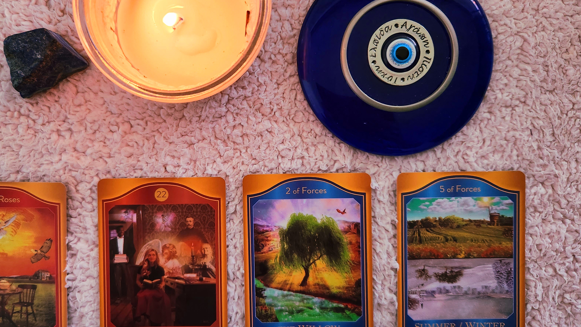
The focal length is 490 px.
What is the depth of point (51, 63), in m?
0.241
